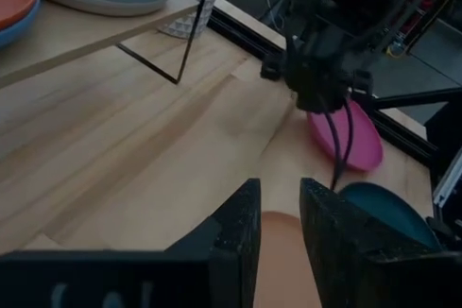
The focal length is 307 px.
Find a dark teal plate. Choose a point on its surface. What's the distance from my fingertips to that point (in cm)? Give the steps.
Where the fingertips would meet: pixel (284, 195), depth ≈ 11.0 cm
Dark teal plate: pixel (382, 210), depth ≈ 51.4 cm
Ahead = object depth − fingertip depth = 51.4 − 11.0 = 40.4 cm
Right of the fingertips ≈ 20.2 cm
Down from the fingertips ≈ 9.7 cm
Total distance = √(ahead² + right² + down²) = √(40.4² + 20.2² + 9.7²) = 46.2 cm
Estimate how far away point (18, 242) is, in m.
0.286
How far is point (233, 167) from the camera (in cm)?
46.1
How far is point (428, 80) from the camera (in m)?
3.638
